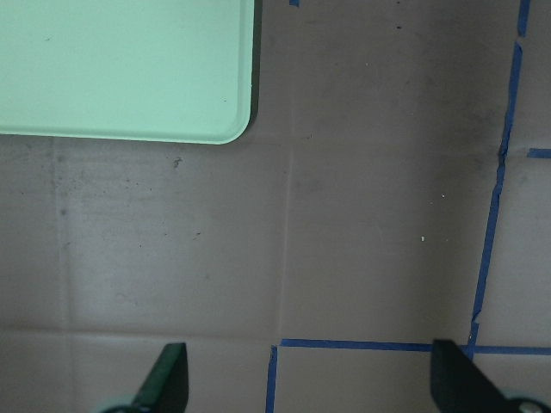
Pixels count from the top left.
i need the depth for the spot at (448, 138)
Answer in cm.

About 43.1 centimetres

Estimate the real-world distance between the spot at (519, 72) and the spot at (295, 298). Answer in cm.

About 34.3 centimetres

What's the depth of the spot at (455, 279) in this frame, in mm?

About 462 millimetres

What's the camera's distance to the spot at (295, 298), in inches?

About 18.2 inches

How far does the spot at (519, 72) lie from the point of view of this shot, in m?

About 0.418 metres

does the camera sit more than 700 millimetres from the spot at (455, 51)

Nope

